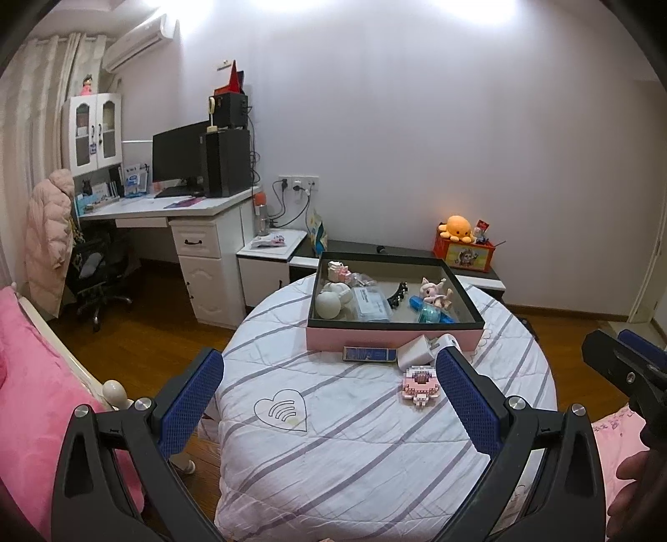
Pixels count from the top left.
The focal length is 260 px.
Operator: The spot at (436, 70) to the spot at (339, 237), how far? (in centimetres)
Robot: 121.0 centimetres.
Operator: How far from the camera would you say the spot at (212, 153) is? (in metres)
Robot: 1.131 metres.
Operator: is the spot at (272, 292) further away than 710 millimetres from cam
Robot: Yep.
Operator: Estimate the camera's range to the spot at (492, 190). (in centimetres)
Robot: 125.4 centimetres.
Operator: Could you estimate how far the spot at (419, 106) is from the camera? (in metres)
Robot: 1.133 metres.
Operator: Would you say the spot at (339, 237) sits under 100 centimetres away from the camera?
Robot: Nope.
